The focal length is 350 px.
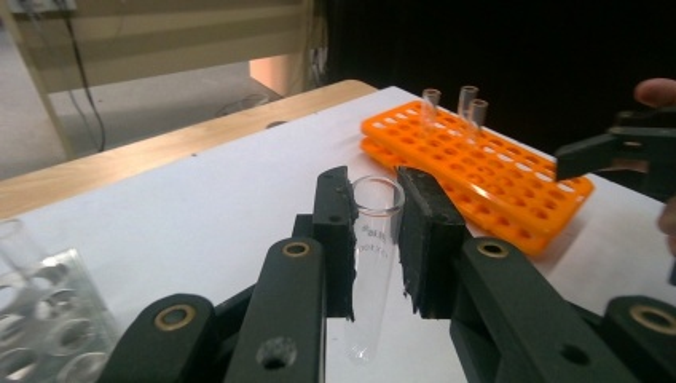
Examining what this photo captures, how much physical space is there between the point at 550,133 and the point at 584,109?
0.11 meters

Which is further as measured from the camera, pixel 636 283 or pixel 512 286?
pixel 636 283

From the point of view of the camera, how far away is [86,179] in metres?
0.40

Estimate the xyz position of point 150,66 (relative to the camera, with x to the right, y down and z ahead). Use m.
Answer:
(-0.769, -0.516, 1.413)

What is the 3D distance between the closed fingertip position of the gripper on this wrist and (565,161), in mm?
196

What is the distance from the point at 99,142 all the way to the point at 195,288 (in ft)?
4.87

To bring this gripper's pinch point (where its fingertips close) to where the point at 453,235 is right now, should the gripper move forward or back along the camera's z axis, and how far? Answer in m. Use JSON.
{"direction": "back", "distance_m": 0.033}

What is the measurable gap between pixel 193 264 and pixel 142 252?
48 millimetres

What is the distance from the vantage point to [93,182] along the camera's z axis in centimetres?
39.6

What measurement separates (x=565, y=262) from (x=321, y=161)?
28.5 cm

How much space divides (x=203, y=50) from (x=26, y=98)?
3.820 ft

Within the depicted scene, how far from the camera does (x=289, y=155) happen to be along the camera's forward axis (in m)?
0.44

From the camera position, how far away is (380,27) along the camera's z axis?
139.3 cm

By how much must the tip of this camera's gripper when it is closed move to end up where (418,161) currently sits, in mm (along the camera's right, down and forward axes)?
(80, -35, 272)

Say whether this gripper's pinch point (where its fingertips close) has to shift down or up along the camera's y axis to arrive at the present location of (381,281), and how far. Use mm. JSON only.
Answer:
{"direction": "down", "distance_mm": 25}

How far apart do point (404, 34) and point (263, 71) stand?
1.11 m

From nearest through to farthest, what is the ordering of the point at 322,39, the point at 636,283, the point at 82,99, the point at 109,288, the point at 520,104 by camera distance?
the point at 109,288 → the point at 636,283 → the point at 520,104 → the point at 82,99 → the point at 322,39

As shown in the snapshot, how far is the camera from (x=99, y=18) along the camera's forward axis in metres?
1.21

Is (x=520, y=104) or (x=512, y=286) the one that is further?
(x=520, y=104)

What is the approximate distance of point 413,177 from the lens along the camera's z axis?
0.10 metres

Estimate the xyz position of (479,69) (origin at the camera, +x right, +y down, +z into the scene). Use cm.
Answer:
(46.6, -40.3, 113.7)

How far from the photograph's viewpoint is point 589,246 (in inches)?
14.10

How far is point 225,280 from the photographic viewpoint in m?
0.29

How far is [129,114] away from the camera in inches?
71.21

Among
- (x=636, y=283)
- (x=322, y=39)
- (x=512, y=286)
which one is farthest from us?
(x=322, y=39)

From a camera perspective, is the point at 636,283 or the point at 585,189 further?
the point at 585,189

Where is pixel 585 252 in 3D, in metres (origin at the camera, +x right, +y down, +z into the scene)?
(0.254, 0.063, 0.351)
